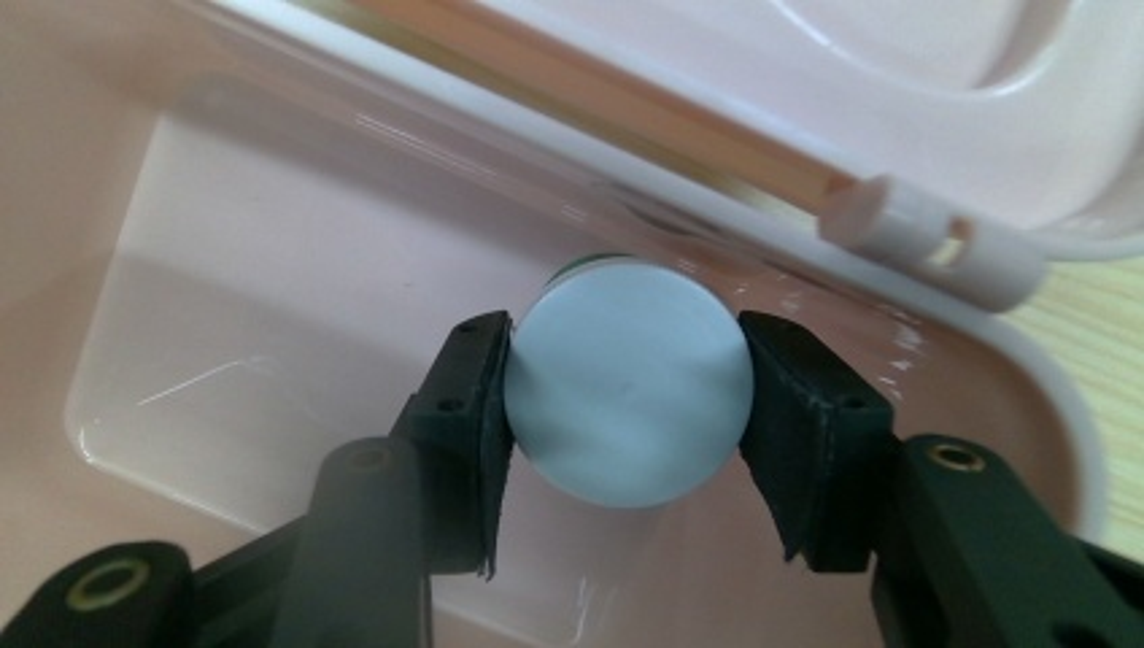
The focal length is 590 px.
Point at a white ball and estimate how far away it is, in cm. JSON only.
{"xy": [630, 382], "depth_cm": 9.2}
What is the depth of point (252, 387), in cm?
19.7
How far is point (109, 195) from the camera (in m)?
0.184
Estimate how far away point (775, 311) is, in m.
0.189
